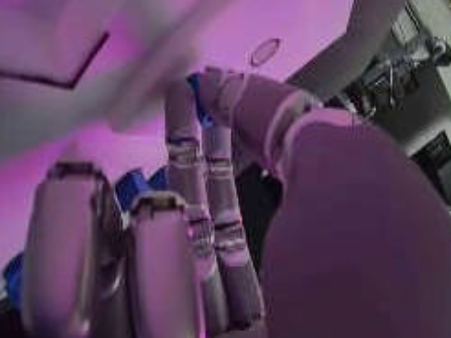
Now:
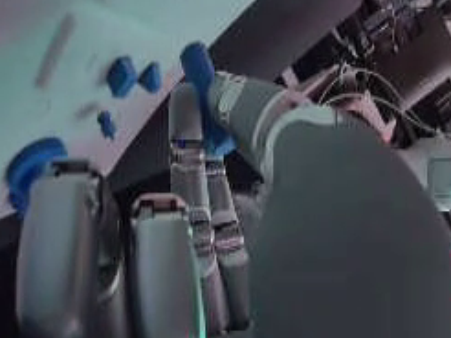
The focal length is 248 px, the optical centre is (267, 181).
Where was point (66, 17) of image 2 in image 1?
[71, 150]
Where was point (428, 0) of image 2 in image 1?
[424, 55]
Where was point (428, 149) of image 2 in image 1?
hidden
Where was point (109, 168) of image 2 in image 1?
hidden
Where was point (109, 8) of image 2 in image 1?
[120, 134]
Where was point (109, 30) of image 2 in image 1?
[119, 152]
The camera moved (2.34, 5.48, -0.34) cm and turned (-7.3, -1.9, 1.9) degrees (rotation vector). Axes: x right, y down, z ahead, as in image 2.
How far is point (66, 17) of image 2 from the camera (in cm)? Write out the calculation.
Same point in image 1: (71, 150)
Lens distortion: too large to triangulate
Estimated depth ≈ 10.4 cm
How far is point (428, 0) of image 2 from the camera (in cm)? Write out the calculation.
Same point in image 1: (424, 55)
Lens distortion: too large to triangulate
Estimated depth ≈ 111.2 cm
